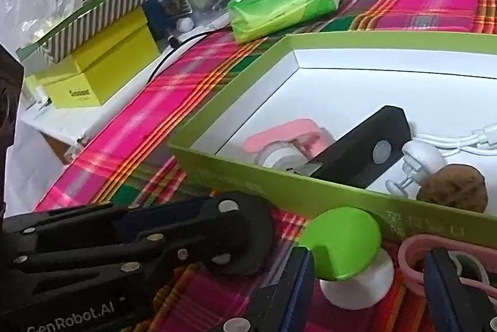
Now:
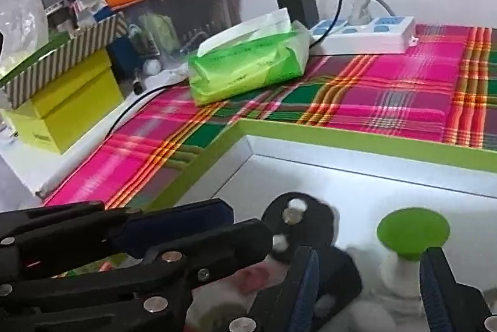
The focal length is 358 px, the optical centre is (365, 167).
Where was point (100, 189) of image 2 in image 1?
[147, 120]
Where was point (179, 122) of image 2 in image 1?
[222, 58]
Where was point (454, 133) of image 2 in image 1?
hidden
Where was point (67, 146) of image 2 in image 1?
[107, 97]
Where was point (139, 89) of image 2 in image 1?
[175, 43]
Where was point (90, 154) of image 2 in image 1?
[134, 97]
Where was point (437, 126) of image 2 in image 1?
hidden
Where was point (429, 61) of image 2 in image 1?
out of view
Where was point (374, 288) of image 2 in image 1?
hidden
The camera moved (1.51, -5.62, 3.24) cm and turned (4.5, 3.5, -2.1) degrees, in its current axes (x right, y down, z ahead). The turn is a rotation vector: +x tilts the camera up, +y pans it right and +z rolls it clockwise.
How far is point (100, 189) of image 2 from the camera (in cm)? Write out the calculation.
Match in image 1: (147, 120)
Lens distortion: too large to triangulate
Estimated depth ~ 28.5 cm
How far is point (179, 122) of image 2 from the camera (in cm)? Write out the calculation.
Match in image 1: (222, 58)
Lens distortion: too large to triangulate
Estimated depth ~ 35.5 cm
